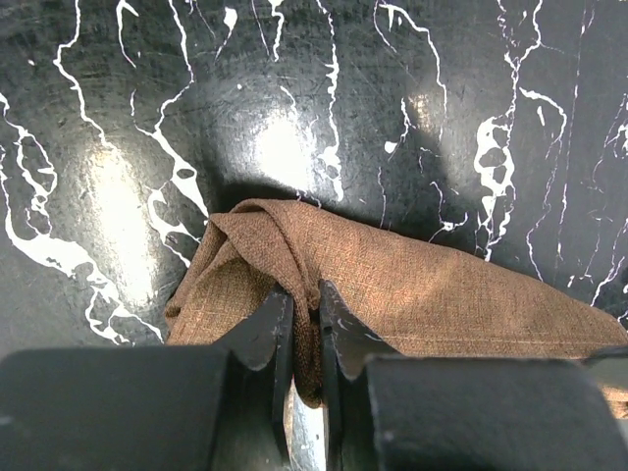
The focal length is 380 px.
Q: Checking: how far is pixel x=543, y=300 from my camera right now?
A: Approx. 0.201m.
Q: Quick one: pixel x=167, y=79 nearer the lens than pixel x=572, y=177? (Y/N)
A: Y.
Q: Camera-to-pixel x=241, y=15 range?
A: Approx. 0.154m.
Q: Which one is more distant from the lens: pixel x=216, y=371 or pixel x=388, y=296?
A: Pixel x=388, y=296.
